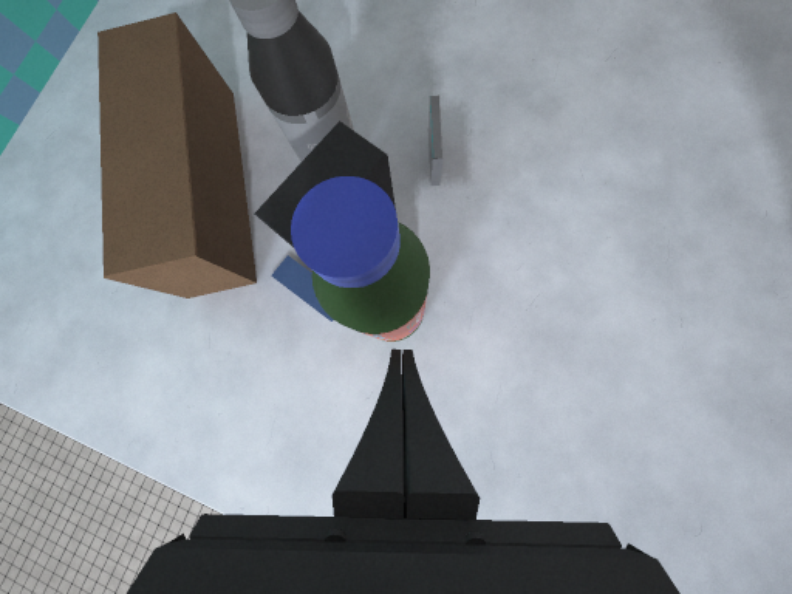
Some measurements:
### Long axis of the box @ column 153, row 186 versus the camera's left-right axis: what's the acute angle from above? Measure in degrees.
78

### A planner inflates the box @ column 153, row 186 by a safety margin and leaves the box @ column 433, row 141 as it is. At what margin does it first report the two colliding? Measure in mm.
158

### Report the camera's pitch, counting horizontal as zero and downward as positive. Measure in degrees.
79

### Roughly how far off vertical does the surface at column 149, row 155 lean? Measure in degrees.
90

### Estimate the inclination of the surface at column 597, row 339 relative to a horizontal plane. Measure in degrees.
0

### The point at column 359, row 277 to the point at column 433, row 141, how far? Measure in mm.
182

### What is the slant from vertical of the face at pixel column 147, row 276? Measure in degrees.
1

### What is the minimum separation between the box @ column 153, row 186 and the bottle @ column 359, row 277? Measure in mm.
88

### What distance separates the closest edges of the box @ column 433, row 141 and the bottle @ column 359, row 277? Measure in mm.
83

